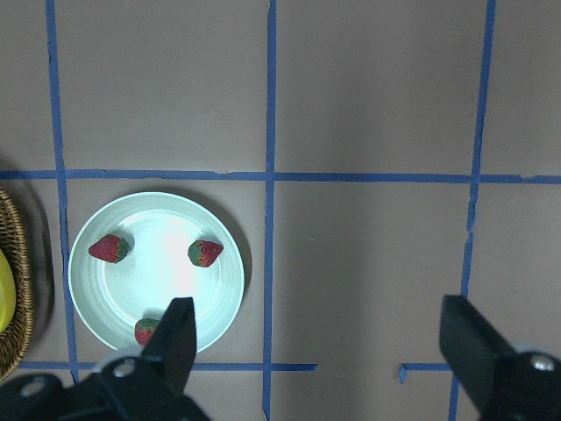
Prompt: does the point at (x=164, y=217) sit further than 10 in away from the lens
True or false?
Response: True

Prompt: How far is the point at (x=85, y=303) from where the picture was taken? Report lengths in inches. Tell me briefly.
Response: Approximately 18.6 in.

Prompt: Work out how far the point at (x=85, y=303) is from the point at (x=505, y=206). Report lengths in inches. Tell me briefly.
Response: My estimate is 19.8 in.

